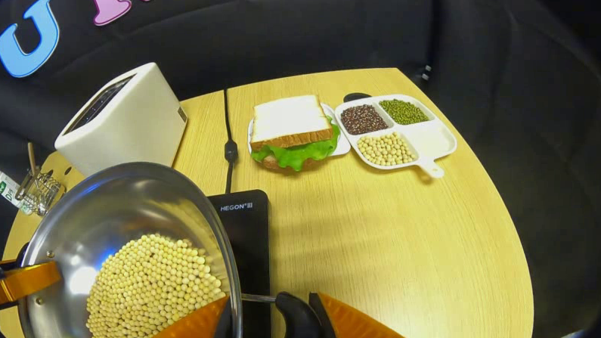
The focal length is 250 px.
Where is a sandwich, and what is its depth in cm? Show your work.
Location: (295, 132)
Edge pixels: (250, 140), (337, 127)
Apparent size = √((337 - 250)² + (140 - 127)²) = 88 px
Physical size ≈ 10.5 cm
Distance from the camera = focal length × physical size / apparent size = 250 × 10.5 / 88 = 29.8 cm
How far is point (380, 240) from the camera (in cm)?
22.4
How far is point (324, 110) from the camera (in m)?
0.349
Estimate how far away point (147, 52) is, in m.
0.500
